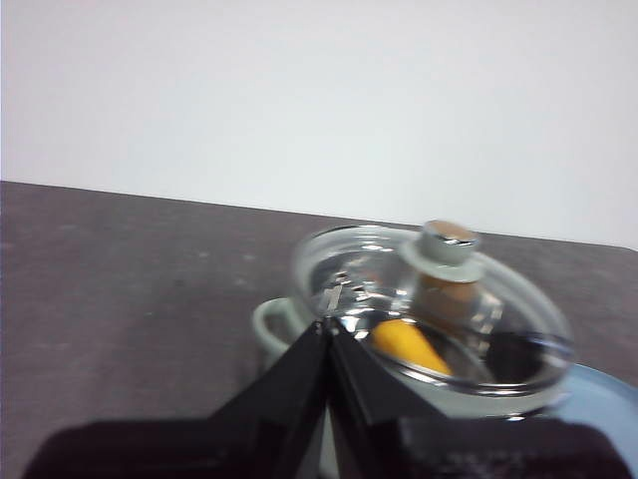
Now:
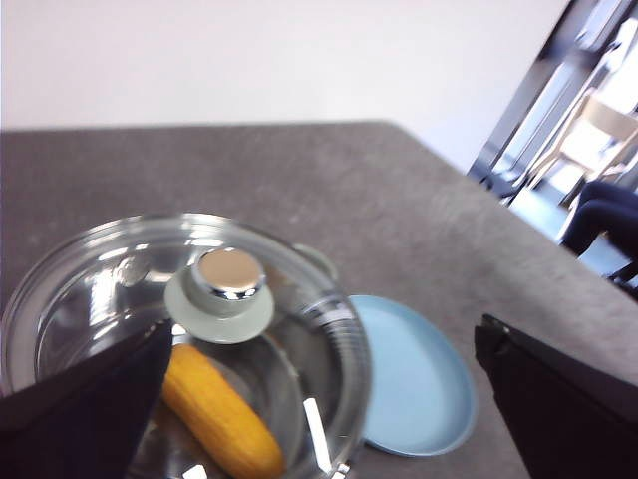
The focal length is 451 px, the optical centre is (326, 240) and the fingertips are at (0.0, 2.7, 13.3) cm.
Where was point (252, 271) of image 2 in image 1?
[470, 235]
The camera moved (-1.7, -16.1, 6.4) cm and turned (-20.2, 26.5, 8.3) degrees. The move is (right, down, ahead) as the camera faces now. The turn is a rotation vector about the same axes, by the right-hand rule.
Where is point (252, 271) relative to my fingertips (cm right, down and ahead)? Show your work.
Match in image 1: (470, 235)
Lens distortion: small
With the camera's turn undone = (470, 235) rotated by (20.2, -26.5, -8.3) degrees = (243, 63)
Parallax in y = 63 - 271 = -208 px
Pixels from centre = 63 - 240 = -177 px
Depth = (focal length * move down - pixels from centre * move ahead) / parallax = (451 * (-16.1) - (-177) * 6.4) / (-208) = (-7261.1 - (-1132.8)) / (-208) = -6128.3 / (-208) = 29.5 cm
Right of the camera = (x - centre x) * depth / focal length = (252 - 326) * 29.5 / 451 = -4.8 cm
Down from the camera = (y - centre y) * depth / focal length = (271 - 240) * 29.5 / 451 = 2.0 cm
Offset = (right, down, depth) - fingertips = (-4.8, 2.0, 29.5) - (0.0, 2.7, 13.3) = (-4.8, -0.7, 16.2) cm
Between the fingers? no
